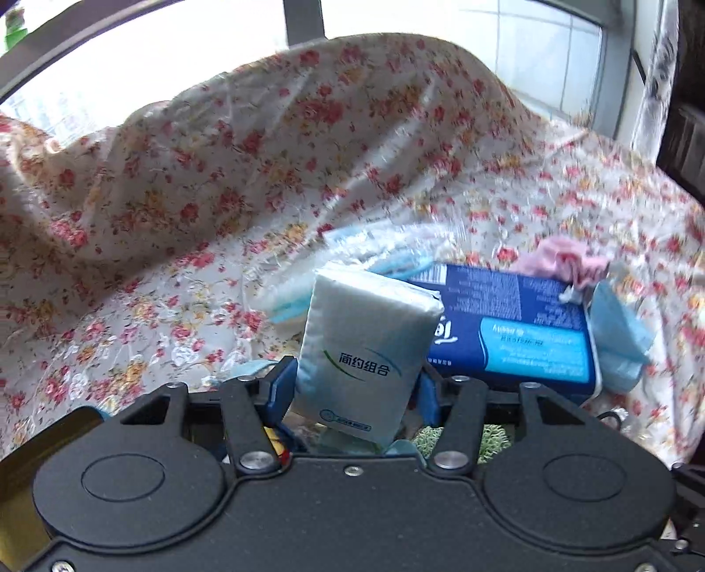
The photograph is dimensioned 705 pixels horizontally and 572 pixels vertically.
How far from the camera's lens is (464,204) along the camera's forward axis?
378 millimetres

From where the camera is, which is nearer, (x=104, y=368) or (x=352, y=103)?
(x=104, y=368)

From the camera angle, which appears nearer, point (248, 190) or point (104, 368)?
point (104, 368)

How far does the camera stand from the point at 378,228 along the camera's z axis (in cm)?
31.6

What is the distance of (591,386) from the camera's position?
155 mm

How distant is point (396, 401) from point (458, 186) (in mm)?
354

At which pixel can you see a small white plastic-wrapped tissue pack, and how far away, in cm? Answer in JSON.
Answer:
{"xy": [366, 348], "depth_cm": 11.6}

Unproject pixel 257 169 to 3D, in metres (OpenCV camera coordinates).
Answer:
(-0.115, -0.137, 0.356)

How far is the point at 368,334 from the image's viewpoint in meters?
0.115

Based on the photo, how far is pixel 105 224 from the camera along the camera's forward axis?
30.3cm

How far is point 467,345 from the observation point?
0.181 meters

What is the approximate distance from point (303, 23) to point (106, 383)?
550 millimetres

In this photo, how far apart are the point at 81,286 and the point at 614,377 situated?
0.553 meters

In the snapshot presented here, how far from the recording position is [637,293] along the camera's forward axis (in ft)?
0.836

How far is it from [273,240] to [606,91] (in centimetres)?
125.9

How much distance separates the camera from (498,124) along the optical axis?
43.4cm

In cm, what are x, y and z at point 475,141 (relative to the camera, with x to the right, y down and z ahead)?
(17.5, -21.3, 42.5)
